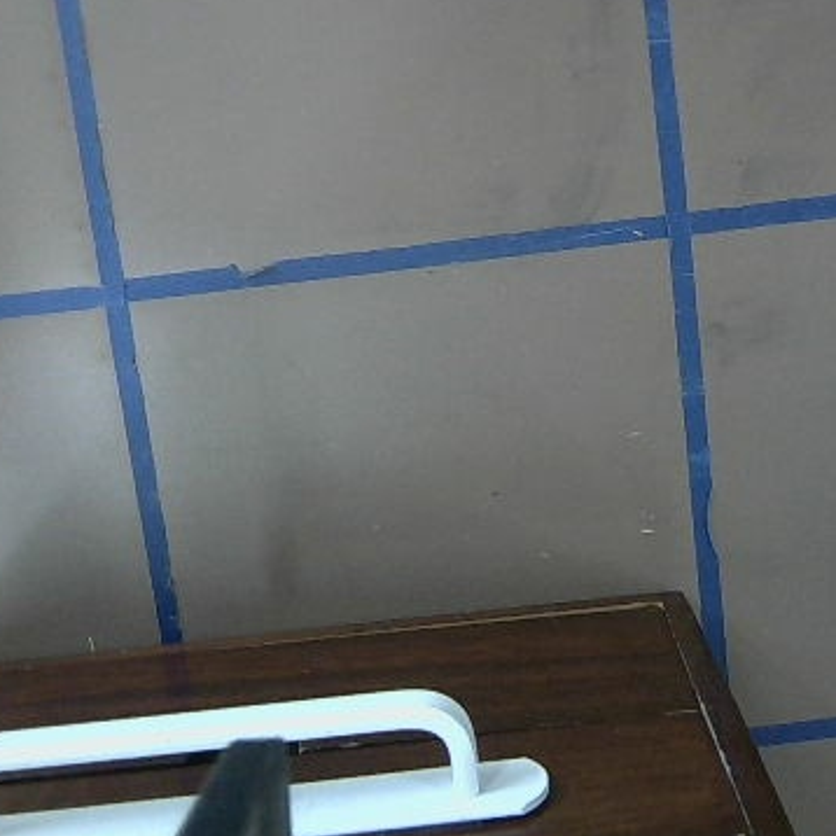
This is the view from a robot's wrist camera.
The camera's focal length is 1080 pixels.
Say whether the white bar handle located at (409, 708) is less than 90 millimetres from the pincer tips.
No.
